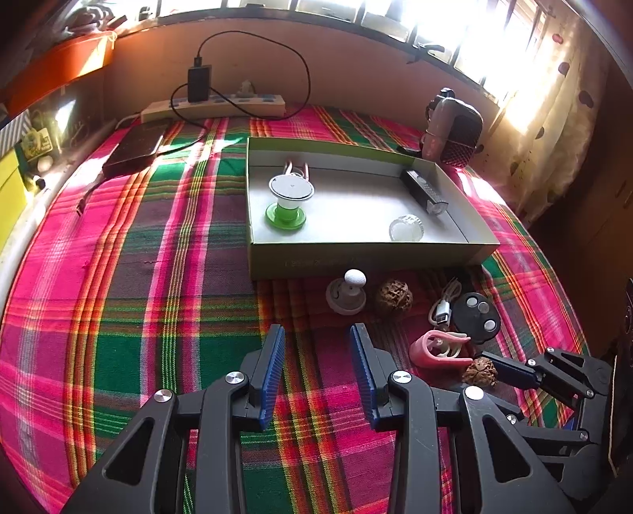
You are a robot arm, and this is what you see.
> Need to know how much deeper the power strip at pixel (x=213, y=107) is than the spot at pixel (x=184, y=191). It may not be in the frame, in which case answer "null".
Just about 112 millimeters.
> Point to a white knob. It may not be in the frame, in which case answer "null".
(x=347, y=293)
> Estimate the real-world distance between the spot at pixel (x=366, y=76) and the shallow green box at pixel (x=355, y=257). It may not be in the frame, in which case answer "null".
Approximately 502 millimeters.
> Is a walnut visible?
Yes
